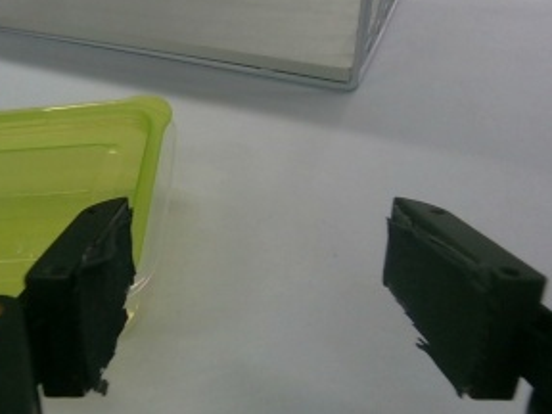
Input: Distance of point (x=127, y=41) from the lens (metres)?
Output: 0.312 m.
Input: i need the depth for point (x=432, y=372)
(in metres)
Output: 0.162 m or so.
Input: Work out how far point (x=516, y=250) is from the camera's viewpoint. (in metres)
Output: The camera is 0.194 m from point (x=516, y=250).
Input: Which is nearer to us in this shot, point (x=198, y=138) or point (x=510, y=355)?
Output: The nearer one is point (x=510, y=355).
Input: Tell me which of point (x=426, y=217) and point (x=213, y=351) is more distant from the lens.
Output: My answer is point (x=213, y=351).
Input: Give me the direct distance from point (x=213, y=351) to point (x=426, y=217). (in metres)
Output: Best guess: 0.109 m.
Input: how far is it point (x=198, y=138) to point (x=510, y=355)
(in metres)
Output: Straight line: 0.204 m.
